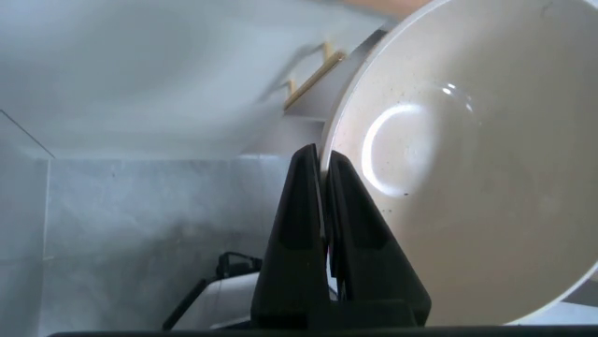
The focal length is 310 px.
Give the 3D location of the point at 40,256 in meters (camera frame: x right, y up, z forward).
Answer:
(-0.605, -0.201, 0.707)

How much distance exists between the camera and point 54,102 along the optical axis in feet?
1.26

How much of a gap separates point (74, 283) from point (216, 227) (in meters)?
0.37

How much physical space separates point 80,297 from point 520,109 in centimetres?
94.2

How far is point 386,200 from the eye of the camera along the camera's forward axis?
6.75 inches

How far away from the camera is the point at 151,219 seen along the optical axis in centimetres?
83.4

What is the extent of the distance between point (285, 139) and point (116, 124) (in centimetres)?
50.2

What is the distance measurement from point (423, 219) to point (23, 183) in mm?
753

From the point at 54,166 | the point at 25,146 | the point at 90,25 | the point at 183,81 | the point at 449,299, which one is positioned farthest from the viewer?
the point at 54,166

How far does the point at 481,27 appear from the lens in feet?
0.43

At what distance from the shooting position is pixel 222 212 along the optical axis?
92.3 centimetres

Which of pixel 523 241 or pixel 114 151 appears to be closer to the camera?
pixel 523 241

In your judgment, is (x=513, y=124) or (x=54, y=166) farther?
(x=54, y=166)

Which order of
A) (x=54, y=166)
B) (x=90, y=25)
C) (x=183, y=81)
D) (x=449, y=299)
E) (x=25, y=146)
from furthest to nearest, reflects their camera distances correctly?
1. (x=54, y=166)
2. (x=25, y=146)
3. (x=183, y=81)
4. (x=90, y=25)
5. (x=449, y=299)

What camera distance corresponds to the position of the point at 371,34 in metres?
0.30

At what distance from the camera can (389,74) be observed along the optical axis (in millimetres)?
142

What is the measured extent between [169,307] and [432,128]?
0.88m

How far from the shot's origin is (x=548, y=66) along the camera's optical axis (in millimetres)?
139

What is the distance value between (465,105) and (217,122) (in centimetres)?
43.0

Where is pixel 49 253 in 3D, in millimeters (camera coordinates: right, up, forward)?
(-598, -197, 724)

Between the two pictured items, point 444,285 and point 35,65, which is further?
point 35,65

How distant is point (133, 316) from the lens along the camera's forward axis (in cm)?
78.8

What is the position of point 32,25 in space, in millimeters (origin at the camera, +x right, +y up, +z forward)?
(-210, 115, 238)
